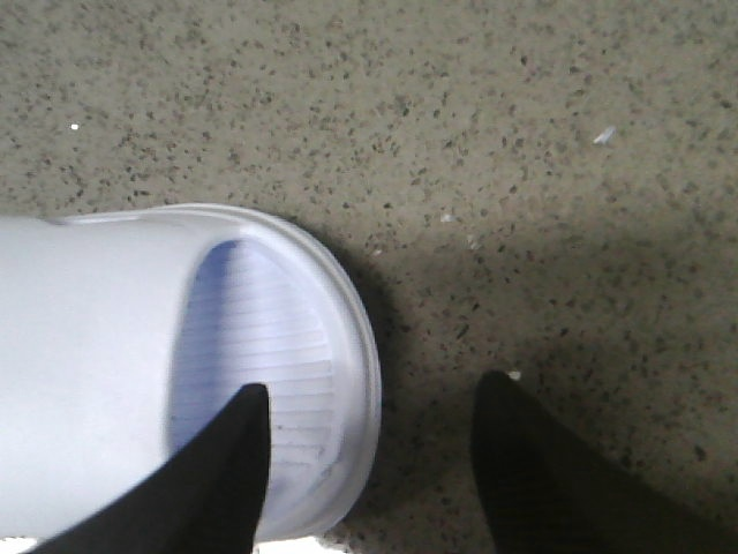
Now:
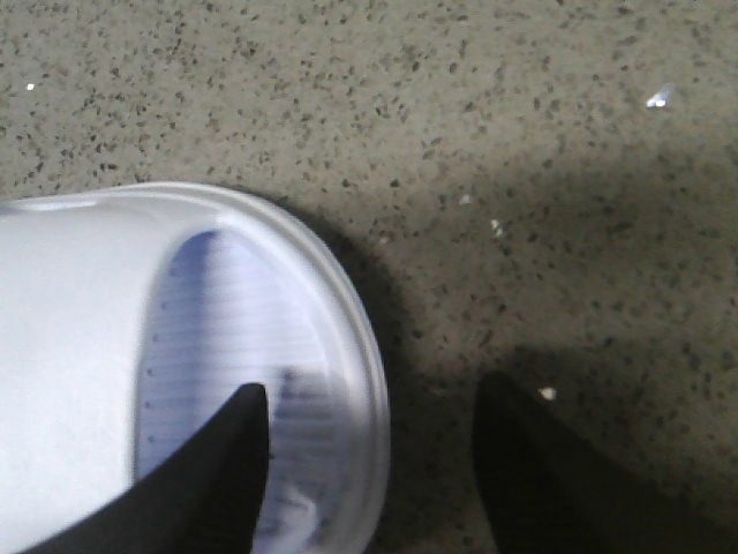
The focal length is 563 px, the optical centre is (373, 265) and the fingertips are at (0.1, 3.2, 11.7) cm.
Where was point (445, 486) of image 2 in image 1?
[427, 455]
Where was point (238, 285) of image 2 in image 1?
[255, 286]
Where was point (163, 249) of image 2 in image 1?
[195, 253]
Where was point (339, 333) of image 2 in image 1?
[343, 326]
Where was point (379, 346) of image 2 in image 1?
[375, 338]
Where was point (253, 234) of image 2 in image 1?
[271, 243]
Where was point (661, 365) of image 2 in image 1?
[607, 350]
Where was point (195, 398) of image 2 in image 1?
[214, 382]
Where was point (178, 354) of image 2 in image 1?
[199, 346]
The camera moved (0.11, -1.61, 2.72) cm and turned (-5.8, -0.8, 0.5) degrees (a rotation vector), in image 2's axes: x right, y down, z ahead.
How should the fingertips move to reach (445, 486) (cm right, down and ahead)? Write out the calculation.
In image 1: (427, 455)
Lens distortion: small
With the camera's turn undone = (427, 455) rotated by (5.8, 0.8, -0.5) degrees = (435, 393)
Shift in y = 393 - 486 = -93 px
Pixels from centre = 393 - 265 = 128 px
Depth = (focal length * move down - pixels from centre * move ahead) / shift = (563 * (-1.61) - 128 * 2.72) / (-93) = (-906.43 - 348.16) / (-93) = -1254.59 / (-93) = 13.5 cm
Right of the camera = (x - centre x) * depth / focal length = (445 - 373) * 13.5 / 563 = 1.7 cm
Down from the camera = (y - centre y) * depth / focal length = (486 - 265) * 13.5 / 563 = 5.3 cm
Offset = (right, down, depth) - fingertips = (1.7, 5.3, 13.5) - (0.1, 3.2, 11.7) = (1.6, 2.1, 1.8) cm
Would closing now pinch that exact spot? no
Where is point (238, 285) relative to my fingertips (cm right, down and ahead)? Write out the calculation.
In image 1: (255, 286)
Lens distortion: small
With the camera's turn undone = (255, 286) rotated by (5.8, 0.8, -0.5) degrees = (263, 230)
Shift in y = 230 - 285 = -55 px
Pixels from centre = 230 - 265 = -35 px
Depth = (focal length * move down - pixels from centre * move ahead) / shift = (563 * (-1.61) - (-35) * 2.72) / (-55) = (-906.43 - (-95.2)) / (-55) = -811.23 / (-55) = 14.7 cm
Right of the camera = (x - centre x) * depth / focal length = (238 - 373) * 14.7 / 563 = -3.5 cm
Down from the camera = (y - centre y) * depth / focal length = (285 - 265) * 14.7 / 563 = 0.5 cm
Offset = (right, down, depth) - fingertips = (-3.5, 0.5, 14.7) - (0.1, 3.2, 11.7) = (-3.6, -2.7, 3.0) cm
Would closing now pinch that exact spot? no
